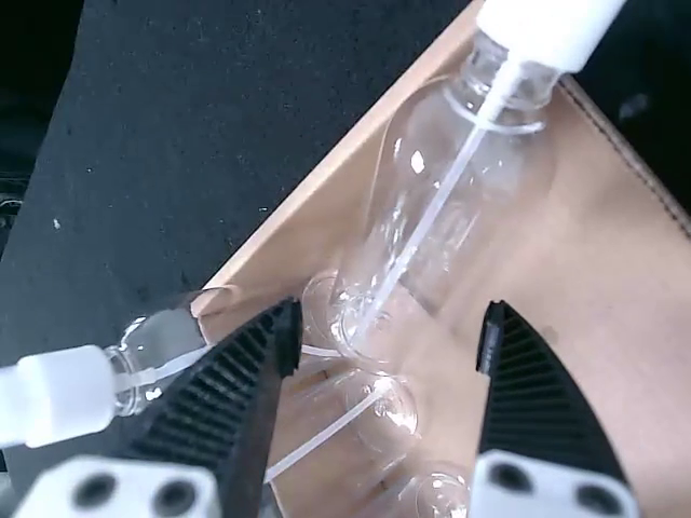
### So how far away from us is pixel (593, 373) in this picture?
Pixel (593, 373) sits about 15.5cm away.

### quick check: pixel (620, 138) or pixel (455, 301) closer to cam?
Pixel (620, 138) is nearer the lens.

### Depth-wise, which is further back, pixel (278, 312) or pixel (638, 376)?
That's pixel (638, 376).

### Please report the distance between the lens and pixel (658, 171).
Somewhere near 13.6cm.

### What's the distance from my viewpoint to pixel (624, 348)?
Its depth is about 14.8cm.

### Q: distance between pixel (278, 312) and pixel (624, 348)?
About 10.5cm.

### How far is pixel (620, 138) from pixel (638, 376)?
7.0cm or so.

